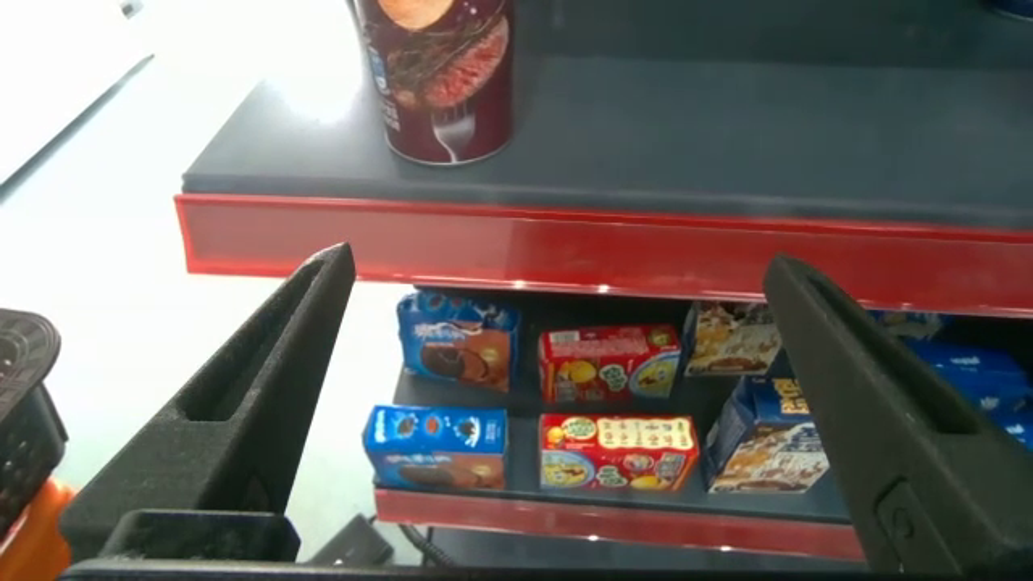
Question: Where would you grab the red shelf-edge strip, its right or left side, to pull it in toward the middle of the image?
Answer: left

Question: Of the right or left border of the picture, which does the grey shelf board @ <748, 107> sit nearer to?
Answer: right

Question: In photo terms, if a rope tied to the red shelf-edge strip is pulled rightwards, does the red shelf-edge strip move toward the centre or away from the centre?
Answer: away from the centre

